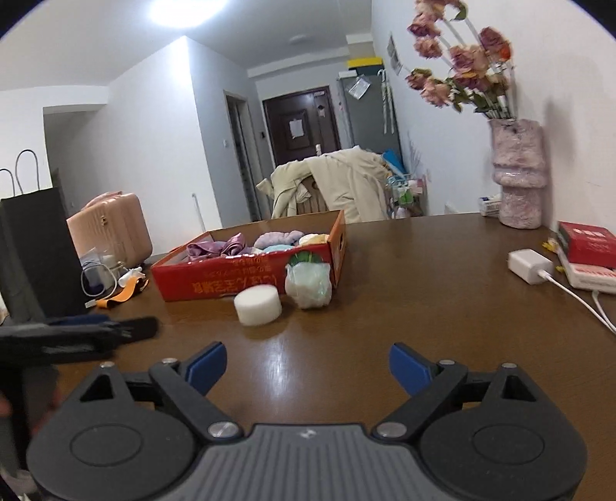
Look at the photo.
Estimate how far from the lens the spot at pixel (273, 369) is. (in meters) A rough figure will do.
0.3
How much distance lies between the spot at pixel (93, 192) and the spot at pixel (287, 186), point to point, in meters? A rough figure will do.
3.6
i need the depth for the spot at pixel (287, 186)
(in meters) A rough figure will do.
1.2
Under 2.4 m from the camera, the spot at pixel (93, 192)? (yes/no)
no
What is the Euclidean distance between the spot at pixel (112, 193) and the spot at pixel (451, 168), in meters? A rough figure will do.
1.4
Is it the case that the spot at pixel (89, 199) lies farther from the camera than the spot at pixel (518, 301)? (yes/no)
yes
